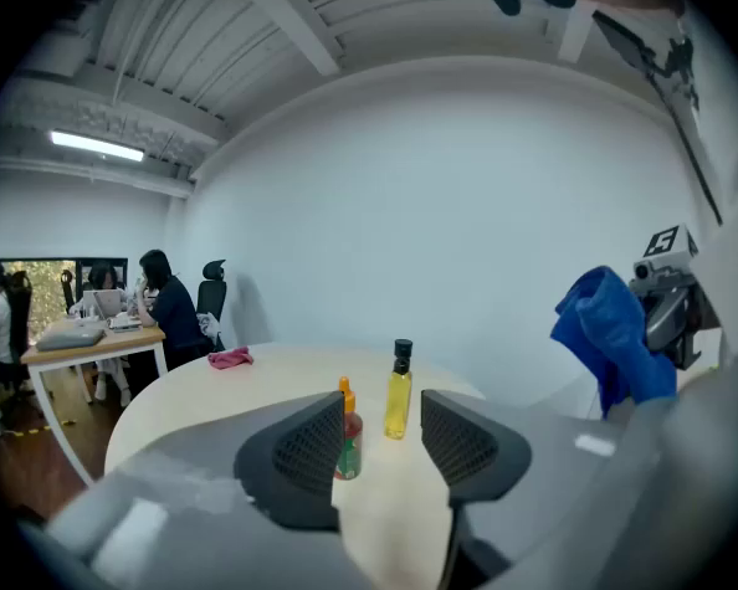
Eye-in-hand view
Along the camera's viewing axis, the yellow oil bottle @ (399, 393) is 12.9 inches out.
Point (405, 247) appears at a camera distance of 36.4 inches.
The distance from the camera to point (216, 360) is 20.5 inches.
